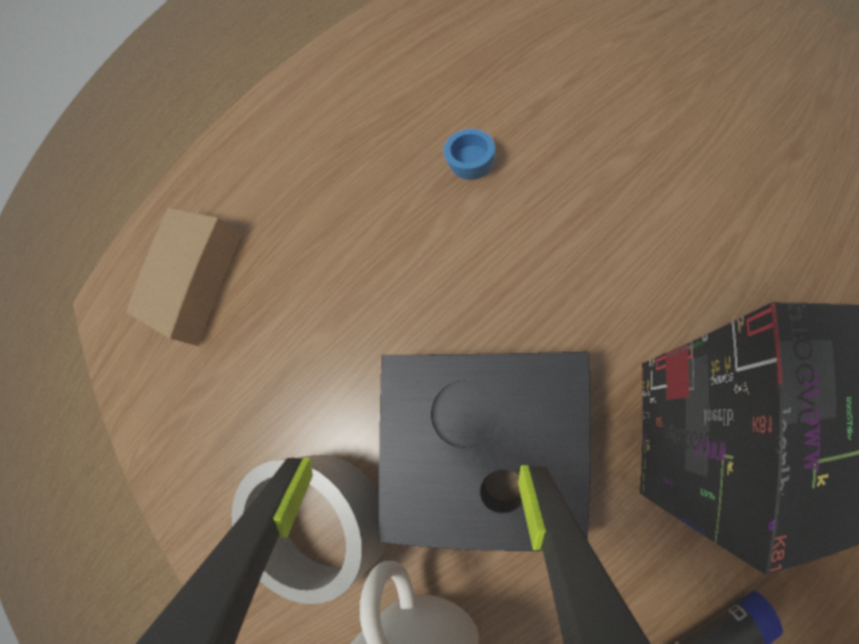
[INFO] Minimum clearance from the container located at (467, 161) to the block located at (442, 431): 5 inches
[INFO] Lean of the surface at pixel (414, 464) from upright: 90 deg
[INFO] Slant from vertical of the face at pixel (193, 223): 90 deg
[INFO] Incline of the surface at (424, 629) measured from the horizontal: 88 deg
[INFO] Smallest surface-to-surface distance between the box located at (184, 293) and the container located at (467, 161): 8 inches
